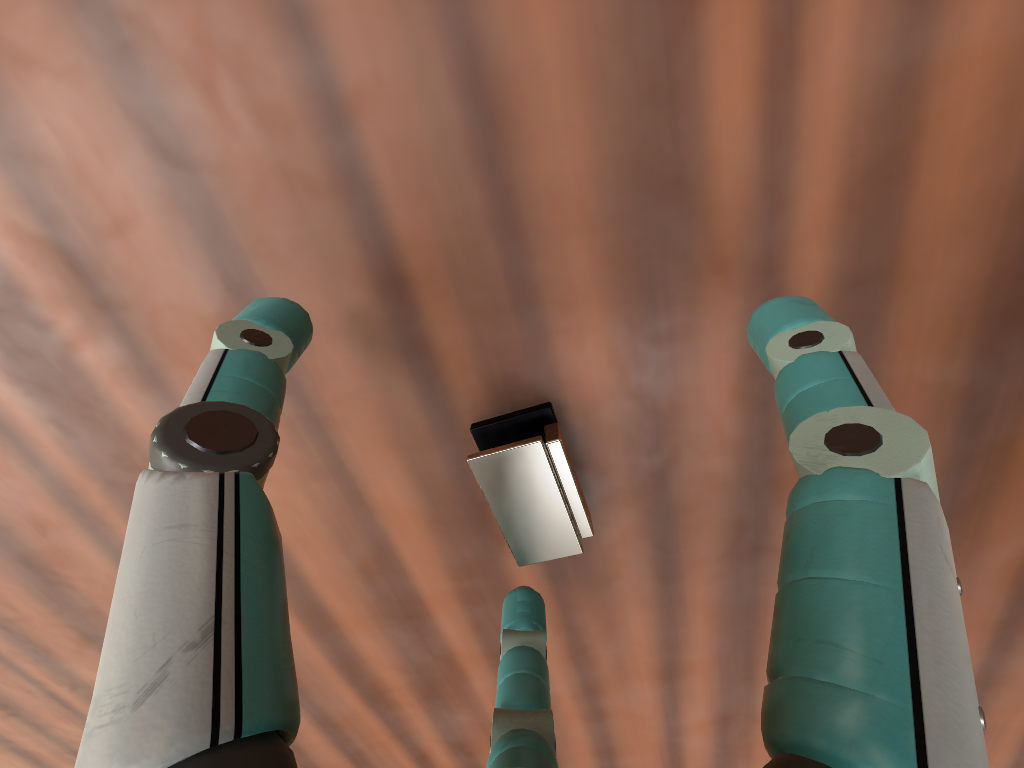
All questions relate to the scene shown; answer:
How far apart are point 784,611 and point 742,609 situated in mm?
197

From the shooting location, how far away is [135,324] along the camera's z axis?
146 mm

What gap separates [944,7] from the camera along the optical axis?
0.100m

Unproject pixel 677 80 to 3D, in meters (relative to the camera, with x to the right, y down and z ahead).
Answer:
(0.045, -0.083, 0.108)

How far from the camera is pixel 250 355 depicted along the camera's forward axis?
0.087 metres

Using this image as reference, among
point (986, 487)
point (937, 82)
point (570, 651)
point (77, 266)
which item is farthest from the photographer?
point (570, 651)

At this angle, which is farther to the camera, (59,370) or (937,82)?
(59,370)

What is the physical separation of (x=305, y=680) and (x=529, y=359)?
262mm

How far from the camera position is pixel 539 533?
154mm

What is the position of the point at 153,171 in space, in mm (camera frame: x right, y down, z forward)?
(-112, -66, 123)

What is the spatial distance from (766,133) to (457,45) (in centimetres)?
9.0

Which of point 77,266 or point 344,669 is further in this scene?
point 344,669

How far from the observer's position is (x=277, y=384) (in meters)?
0.088

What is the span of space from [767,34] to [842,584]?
0.431 ft

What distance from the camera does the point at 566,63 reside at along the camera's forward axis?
108 millimetres

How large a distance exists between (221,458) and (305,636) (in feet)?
0.740

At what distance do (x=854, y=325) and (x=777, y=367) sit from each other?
0.250 feet

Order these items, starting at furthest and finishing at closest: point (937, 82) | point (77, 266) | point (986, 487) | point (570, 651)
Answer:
point (570, 651)
point (986, 487)
point (77, 266)
point (937, 82)

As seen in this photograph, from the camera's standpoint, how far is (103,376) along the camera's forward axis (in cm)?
15.6

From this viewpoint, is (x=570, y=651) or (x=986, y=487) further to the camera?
(x=570, y=651)

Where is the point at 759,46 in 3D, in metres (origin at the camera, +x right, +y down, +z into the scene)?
(0.066, -0.090, 0.105)

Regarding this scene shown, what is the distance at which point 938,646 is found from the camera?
42 mm

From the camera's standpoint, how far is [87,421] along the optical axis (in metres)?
0.166
